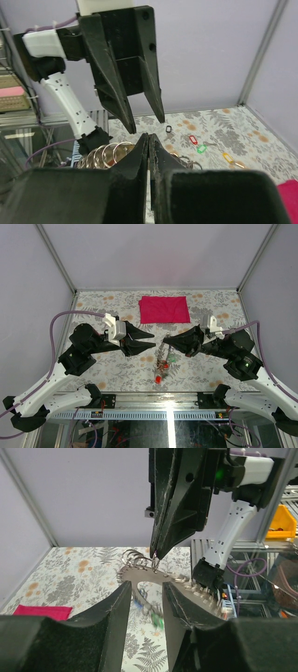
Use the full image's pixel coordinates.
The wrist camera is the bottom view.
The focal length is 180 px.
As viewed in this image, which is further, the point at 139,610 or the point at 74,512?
the point at 74,512

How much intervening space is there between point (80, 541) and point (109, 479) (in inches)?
15.34

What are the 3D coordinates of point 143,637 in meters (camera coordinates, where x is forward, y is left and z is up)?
(0.546, 0.020, -0.226)

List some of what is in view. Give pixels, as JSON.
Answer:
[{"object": "keyring", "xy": [155, 564]}]

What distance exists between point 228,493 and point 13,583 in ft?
3.15

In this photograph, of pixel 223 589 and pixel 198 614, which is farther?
pixel 223 589

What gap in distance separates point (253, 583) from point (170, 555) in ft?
1.12

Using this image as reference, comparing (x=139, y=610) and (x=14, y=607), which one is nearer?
(x=139, y=610)

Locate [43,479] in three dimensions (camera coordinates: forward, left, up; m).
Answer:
(0.757, 0.452, 0.349)

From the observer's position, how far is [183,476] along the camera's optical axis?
0.556 feet

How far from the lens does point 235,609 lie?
0.58m

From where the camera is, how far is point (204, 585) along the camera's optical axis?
55.6 centimetres

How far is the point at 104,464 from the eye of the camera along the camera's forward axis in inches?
27.05

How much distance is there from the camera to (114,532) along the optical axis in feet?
2.93

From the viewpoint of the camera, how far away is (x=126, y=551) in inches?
31.74

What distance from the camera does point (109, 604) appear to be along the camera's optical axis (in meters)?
0.09

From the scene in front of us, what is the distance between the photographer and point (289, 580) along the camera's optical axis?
0.64 m

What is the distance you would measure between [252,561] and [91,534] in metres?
0.75
